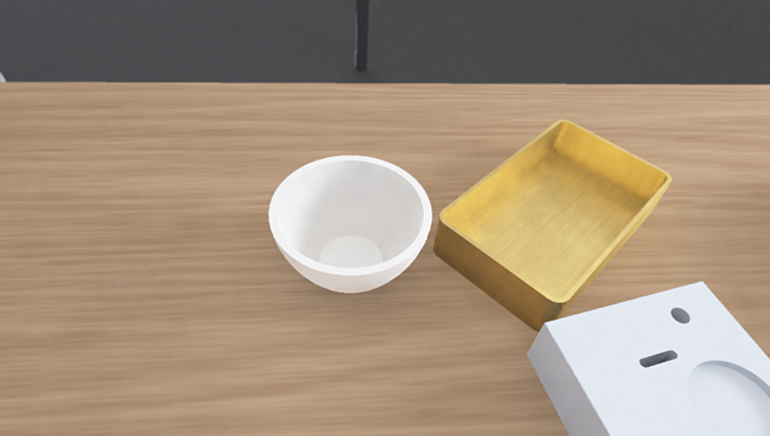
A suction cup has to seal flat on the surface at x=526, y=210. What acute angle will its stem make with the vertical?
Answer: 0°
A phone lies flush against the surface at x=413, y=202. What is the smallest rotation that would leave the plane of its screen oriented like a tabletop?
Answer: 79°
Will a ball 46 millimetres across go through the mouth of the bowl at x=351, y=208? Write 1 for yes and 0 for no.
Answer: 1
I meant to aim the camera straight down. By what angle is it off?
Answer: 42°
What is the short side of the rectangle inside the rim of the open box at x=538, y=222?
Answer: 91 millimetres
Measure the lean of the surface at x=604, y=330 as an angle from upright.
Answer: 90°
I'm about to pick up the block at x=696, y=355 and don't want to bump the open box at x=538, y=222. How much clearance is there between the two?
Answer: 10 millimetres
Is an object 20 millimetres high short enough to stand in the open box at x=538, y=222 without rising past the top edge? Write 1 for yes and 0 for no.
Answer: 1
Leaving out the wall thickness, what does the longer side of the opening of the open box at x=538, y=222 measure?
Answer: 157 millimetres
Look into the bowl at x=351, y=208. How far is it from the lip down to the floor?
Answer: 51 millimetres
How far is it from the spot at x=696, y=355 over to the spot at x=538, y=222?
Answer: 138 millimetres
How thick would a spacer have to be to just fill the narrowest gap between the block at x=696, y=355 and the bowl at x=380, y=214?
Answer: 80 millimetres
